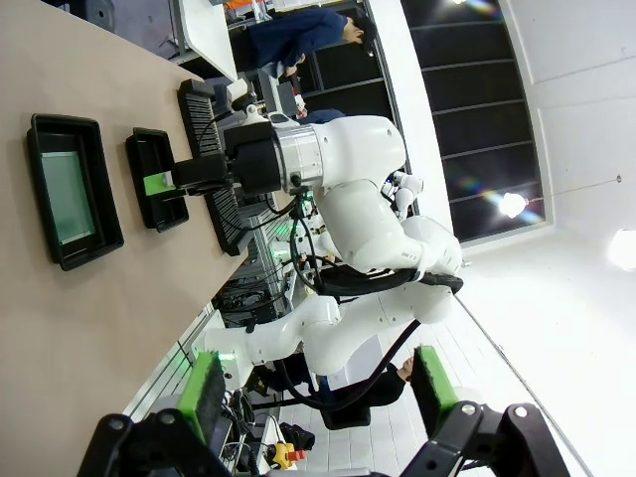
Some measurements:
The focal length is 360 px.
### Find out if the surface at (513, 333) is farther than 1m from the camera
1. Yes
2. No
1

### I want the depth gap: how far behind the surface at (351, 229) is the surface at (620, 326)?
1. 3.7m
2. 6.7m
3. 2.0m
3

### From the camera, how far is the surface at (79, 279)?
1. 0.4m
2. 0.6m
1

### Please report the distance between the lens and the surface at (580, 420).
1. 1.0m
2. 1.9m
2

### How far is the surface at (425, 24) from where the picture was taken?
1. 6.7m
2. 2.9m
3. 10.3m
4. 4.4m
4

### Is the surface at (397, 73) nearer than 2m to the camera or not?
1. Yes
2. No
2

